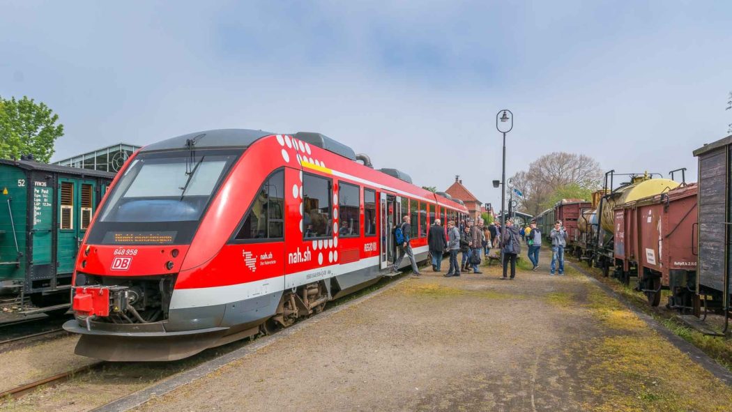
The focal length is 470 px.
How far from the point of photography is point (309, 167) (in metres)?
7.78

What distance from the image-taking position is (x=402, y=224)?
13.1m

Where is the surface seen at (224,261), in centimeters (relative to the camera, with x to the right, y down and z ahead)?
(-169, 65, 562)

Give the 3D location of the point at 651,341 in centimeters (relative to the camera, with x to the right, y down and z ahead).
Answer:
(373, 177, 617)

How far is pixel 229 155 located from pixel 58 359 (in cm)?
364

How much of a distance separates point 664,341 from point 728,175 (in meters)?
2.25

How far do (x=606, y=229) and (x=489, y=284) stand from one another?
16.6 feet

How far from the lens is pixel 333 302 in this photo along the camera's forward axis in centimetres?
1015

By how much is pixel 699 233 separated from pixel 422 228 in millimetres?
10342

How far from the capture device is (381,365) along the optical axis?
531 centimetres

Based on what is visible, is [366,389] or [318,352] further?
[318,352]

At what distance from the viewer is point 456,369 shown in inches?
203

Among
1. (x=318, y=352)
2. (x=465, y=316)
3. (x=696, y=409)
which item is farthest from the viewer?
(x=465, y=316)

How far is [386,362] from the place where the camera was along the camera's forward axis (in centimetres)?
543

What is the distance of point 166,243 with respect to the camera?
5.43 m

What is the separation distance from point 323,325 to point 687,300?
240 inches

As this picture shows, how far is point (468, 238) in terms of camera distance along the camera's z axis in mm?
15453

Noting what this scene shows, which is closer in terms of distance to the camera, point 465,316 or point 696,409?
point 696,409

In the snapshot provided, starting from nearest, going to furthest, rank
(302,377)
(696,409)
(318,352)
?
(696,409) → (302,377) → (318,352)

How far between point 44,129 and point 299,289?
137 ft

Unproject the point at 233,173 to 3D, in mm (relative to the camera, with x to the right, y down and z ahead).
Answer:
(-1666, -413, 5961)

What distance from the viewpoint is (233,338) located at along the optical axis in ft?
19.9

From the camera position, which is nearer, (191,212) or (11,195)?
(191,212)
